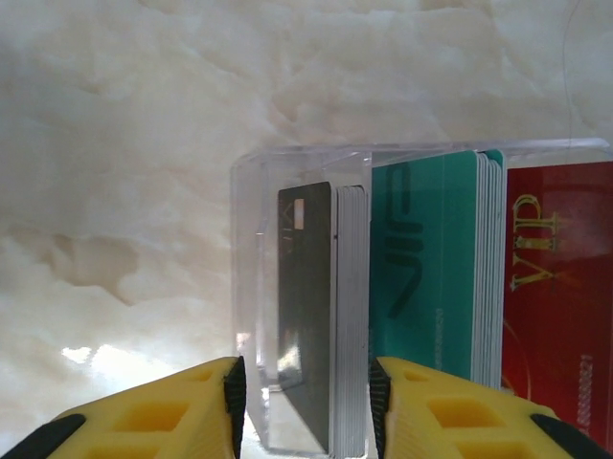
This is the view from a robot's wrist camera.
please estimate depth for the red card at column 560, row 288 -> 0.106m
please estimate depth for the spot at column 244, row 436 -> 0.173m
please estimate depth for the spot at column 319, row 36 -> 0.164m
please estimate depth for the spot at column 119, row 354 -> 0.171m
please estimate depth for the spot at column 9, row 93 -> 0.164m
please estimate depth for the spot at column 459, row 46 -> 0.164m
